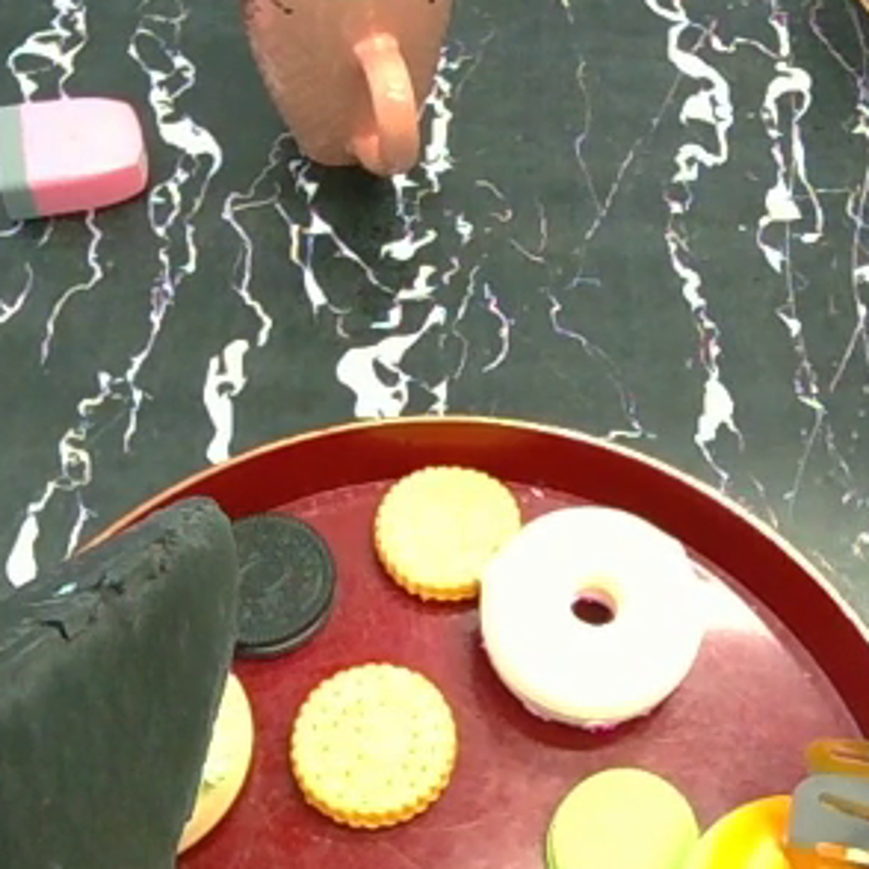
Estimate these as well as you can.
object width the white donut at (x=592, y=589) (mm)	68
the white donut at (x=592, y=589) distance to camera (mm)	403
